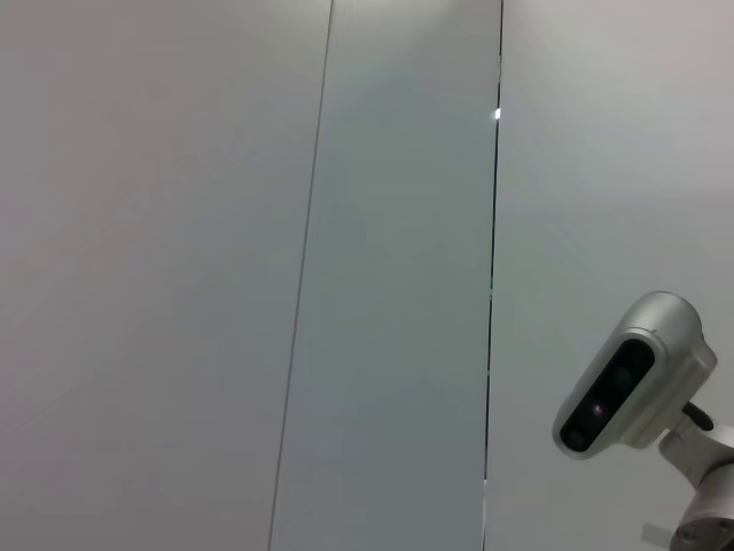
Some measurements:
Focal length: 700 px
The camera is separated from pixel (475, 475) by 79.5 cm.
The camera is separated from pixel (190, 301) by 49.0 cm.
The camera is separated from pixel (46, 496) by 39.4 cm.
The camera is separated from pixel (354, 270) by 64.9 cm.
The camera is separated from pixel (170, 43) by 49.7 cm.
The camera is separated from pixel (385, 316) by 68.3 cm.
